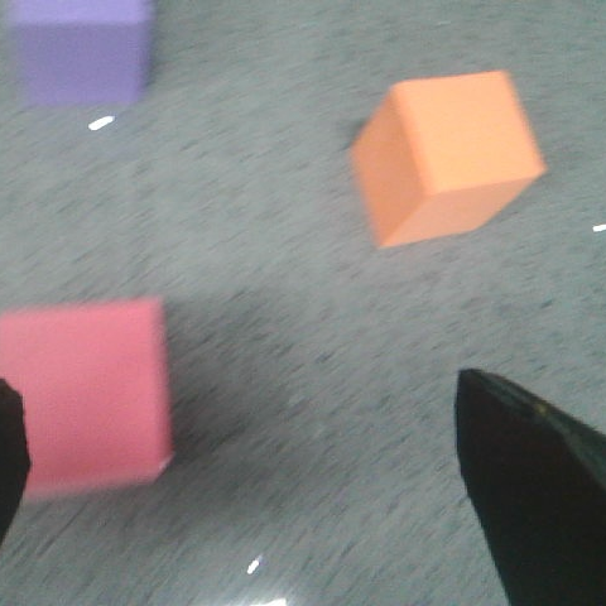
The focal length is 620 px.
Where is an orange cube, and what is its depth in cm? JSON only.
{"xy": [447, 152], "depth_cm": 28.5}
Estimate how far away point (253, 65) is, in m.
0.362
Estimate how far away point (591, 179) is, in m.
0.370
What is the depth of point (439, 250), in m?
0.337
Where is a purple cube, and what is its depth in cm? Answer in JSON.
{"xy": [82, 49], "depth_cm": 29.8}
